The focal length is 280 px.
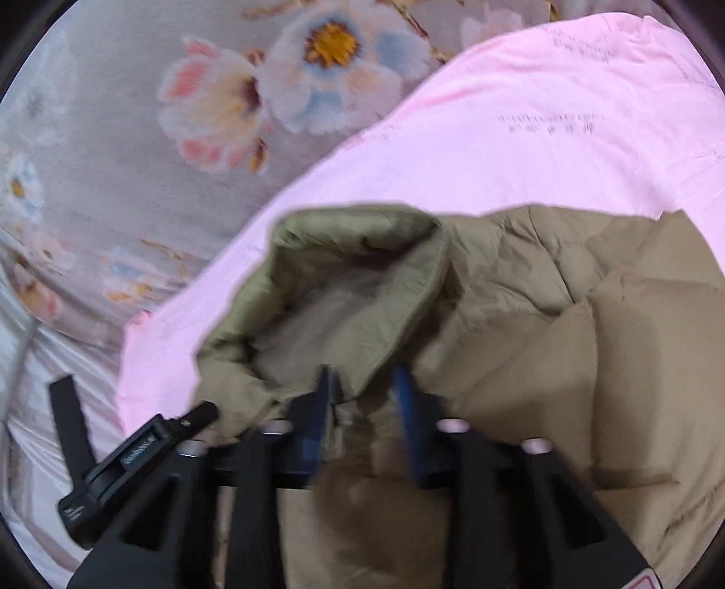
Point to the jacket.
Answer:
(566, 362)

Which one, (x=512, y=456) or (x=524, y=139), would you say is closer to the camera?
(x=512, y=456)

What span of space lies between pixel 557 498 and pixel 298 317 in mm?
188

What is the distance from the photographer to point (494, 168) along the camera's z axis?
18.9 cm

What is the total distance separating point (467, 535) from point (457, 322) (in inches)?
4.49

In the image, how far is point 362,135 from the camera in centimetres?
34.4

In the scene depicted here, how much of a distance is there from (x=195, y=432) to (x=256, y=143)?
1.176ft

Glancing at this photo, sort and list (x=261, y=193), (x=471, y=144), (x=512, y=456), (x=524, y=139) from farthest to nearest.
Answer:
(x=261, y=193) > (x=471, y=144) > (x=524, y=139) > (x=512, y=456)

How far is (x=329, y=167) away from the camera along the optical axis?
1.131 ft

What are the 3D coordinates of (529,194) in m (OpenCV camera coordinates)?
(0.115, -0.076, 0.161)

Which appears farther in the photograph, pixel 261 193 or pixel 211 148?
pixel 261 193

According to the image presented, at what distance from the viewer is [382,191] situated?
25.1 centimetres

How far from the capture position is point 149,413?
1.219ft

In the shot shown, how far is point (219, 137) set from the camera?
299mm

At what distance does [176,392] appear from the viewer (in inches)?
13.77

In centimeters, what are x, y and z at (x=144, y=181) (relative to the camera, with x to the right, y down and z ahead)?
(-34.5, -19.2, 30.8)

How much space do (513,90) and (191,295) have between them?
0.58m

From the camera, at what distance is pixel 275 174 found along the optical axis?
379 mm
